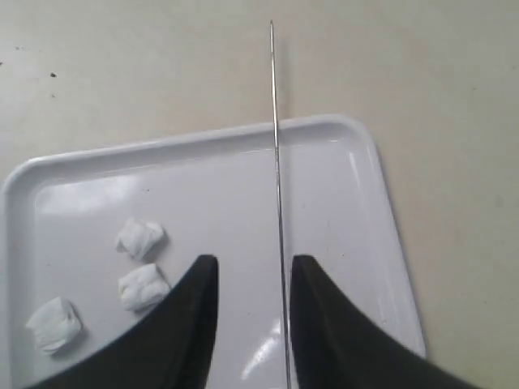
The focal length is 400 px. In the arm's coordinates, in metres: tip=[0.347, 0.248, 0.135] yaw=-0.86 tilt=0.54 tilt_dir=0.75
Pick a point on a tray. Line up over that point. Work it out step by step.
Tray: at (204, 184)
Going straight down, the gripper lands at: (257, 266)
Error right in the picture ≈ -0.038 m
Error up in the picture ≈ 0.055 m
Picture right, in the arm's axes = (cos(yaw), sin(yaw)) = (cos(-0.86), sin(-0.86)) = (0.652, -0.758)
Picture up, in the arm's axes = (-sin(yaw), cos(yaw)) = (0.758, 0.652)
Move = error right × picture right + error up × picture up = -0.038 × (0.652, -0.758) + 0.055 × (0.758, 0.652) = (0.017, 0.065) m
Target = tip + move = (0.347, 0.248) + (0.017, 0.065) = (0.364, 0.313) m
Distance to move = √(0.017² + 0.065²) = 0.067 m
Lined up before the move (within 0.02 m)? 0.067 ≥ 0.02, so no
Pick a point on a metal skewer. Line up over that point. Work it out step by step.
Metal skewer: at (272, 58)
Going straight down, the gripper lands at: (257, 266)
Error right in the picture ≈ 0.008 m
Error up in the picture ≈ 0.152 m
Picture right, in the arm's axes = (cos(yaw), sin(yaw)) = (cos(-0.86), sin(-0.86)) = (0.652, -0.758)
Picture up, in the arm's axes = (-sin(yaw), cos(yaw)) = (0.758, 0.652)
Move = error right × picture right + error up × picture up = 0.008 × (0.652, -0.758) + 0.152 × (0.758, 0.652) = (0.120, 0.093) m
Target = tip + move = (0.347, 0.248) + (0.120, 0.093) = (0.467, 0.341) m
Distance to move = √(0.120² + 0.093²) = 0.152 m
Lined up before the move (within 0.02 m)? 0.152 ≥ 0.02, so no
